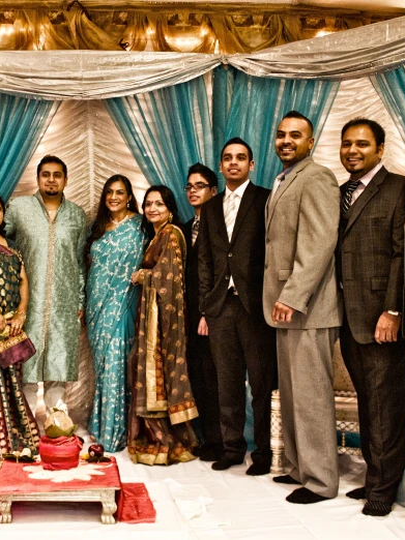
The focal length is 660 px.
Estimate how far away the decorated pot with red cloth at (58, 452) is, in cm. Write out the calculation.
Edges: (38, 449), (81, 449)
True size ≈ 16.8 cm
Size in pixels = 81 − 38 = 43 px
Distance = focal length × true size / size in pixels = 660 × 16.8 / 43 = 257.9 cm
